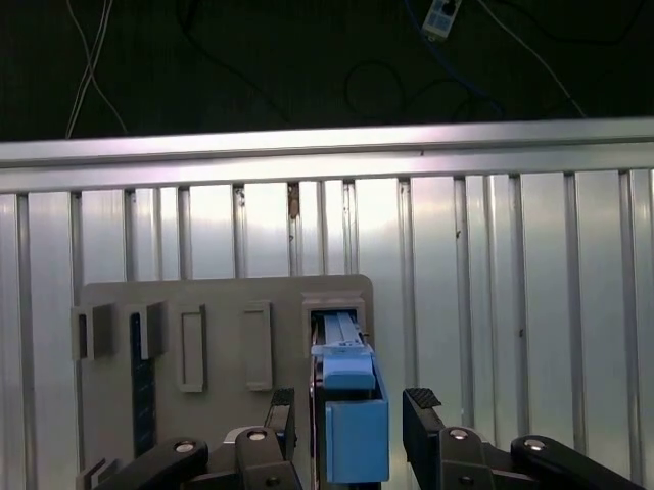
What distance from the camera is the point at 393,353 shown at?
0.289 meters

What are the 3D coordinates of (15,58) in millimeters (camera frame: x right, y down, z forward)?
(-873, -540, 1135)

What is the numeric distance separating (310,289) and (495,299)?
13.3 centimetres

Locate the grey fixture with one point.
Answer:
(220, 302)

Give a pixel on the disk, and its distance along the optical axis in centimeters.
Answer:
(355,441), 13.1 centimeters

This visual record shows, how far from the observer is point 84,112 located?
1.129 meters

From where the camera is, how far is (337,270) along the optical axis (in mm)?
290

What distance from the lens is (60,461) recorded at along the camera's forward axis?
291 mm

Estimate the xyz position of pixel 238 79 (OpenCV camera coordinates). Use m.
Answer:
(-0.239, -0.475, 1.124)

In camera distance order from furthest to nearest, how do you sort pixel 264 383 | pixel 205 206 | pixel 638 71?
1. pixel 638 71
2. pixel 205 206
3. pixel 264 383

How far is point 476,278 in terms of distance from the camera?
0.291 meters

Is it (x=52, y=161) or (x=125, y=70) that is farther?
(x=125, y=70)

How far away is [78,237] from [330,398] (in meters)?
0.249

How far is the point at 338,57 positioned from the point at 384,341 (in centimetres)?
102.3

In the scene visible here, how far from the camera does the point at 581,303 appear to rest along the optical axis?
0.945 ft

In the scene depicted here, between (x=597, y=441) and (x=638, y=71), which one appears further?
(x=638, y=71)

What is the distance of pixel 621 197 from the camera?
29.1 cm

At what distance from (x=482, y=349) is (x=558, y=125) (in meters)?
0.169

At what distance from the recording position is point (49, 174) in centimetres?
29.3
